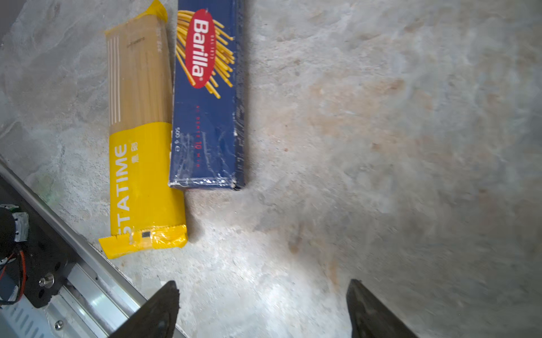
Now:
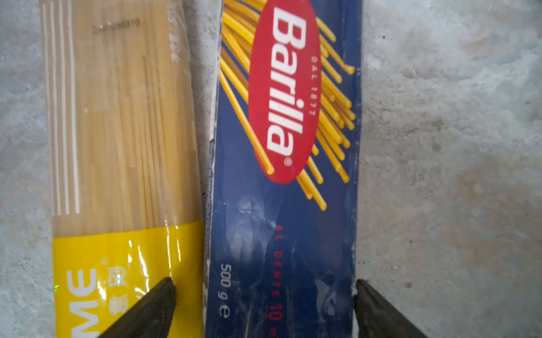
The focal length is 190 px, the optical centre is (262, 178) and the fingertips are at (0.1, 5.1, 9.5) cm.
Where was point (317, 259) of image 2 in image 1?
[216, 118]
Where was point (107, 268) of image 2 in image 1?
[131, 143]
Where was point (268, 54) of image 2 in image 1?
[192, 37]
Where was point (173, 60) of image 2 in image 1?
[159, 51]
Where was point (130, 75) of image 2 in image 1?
[141, 60]
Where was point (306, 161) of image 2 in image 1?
[209, 77]
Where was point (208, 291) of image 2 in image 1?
[171, 143]
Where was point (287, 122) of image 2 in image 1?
[200, 63]
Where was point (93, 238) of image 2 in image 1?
[125, 131]
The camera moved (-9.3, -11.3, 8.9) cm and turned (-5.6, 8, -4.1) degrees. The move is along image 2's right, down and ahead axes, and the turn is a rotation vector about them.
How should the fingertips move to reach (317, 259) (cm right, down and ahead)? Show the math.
Match in image 1: (216, 118)
Lens distortion: small
Without the rotation = (216, 118) rotated by (5.6, -8, 4.1) degrees = (190, 89)
Parallax in y = 89 - 259 = -170 px
Pixels from centre = 89 - 178 = -89 px
Depth = (focal length × move down - pixels from centre × move ahead) / parallax = (190 × (-11.3) - (-89) × 8.9) / (-170) = (-2147 - (-792.1)) / (-170) = -1354.9 / (-170) = 8.0 cm
Right of the camera ≈ 2.3 cm
Down from the camera ≈ 3.2 cm
From the fingertips = (right, down, depth) - fingertips = (2.3, 3.2, 8.0) - (0.1, 5.1, 9.5) = (2.2, -1.9, -1.5) cm
Is that point where the fingertips would close? no
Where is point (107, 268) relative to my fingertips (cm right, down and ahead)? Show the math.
Match in image 1: (131, 143)
Lens distortion: small
Without the rotation = (131, 143) rotated by (5.6, -8, 4.1) degrees = (87, 106)
Parallax in y = 106 - 268 = -162 px
Pixels from centre = 106 - 178 = -72 px
Depth = (focal length × move down - pixels from centre × move ahead) / parallax = (190 × (-11.3) - (-72) × 8.9) / (-162) = (-2147 - (-640.8)) / (-162) = -1506.2 / (-162) = 9.3 cm
Right of the camera ≈ -7.6 cm
Down from the camera ≈ 4.1 cm
From the fingertips = (right, down, depth) - fingertips = (-7.6, 4.1, 9.3) - (0.1, 5.1, 9.5) = (-7.7, -1.0, -0.2) cm
Is that point where the fingertips would close? no
